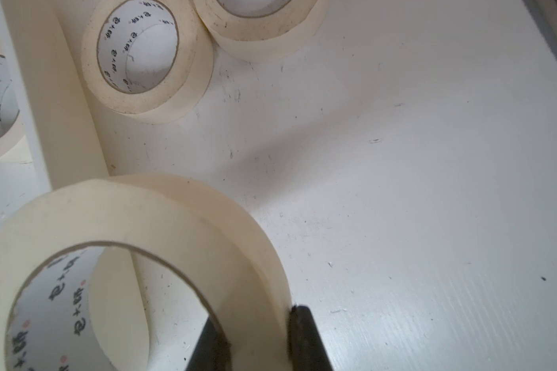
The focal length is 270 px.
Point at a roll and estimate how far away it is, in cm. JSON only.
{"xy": [148, 46], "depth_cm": 27.0}
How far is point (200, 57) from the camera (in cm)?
22.9
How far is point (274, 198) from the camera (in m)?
0.238
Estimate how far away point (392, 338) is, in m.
0.215
